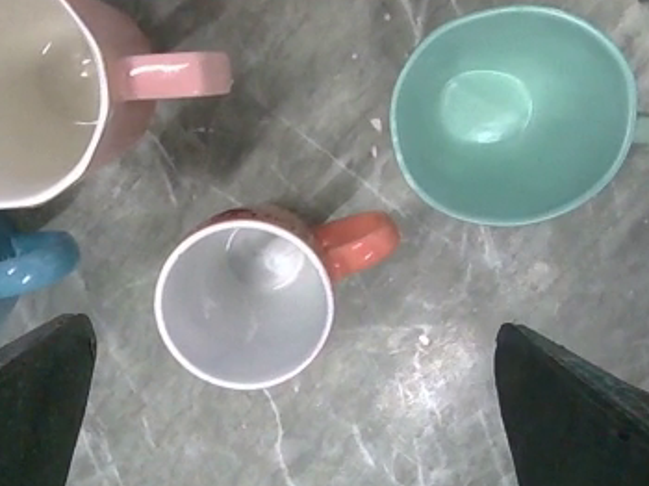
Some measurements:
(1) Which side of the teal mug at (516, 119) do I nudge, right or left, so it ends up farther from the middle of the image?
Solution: left
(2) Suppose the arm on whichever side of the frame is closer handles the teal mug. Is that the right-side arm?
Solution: yes
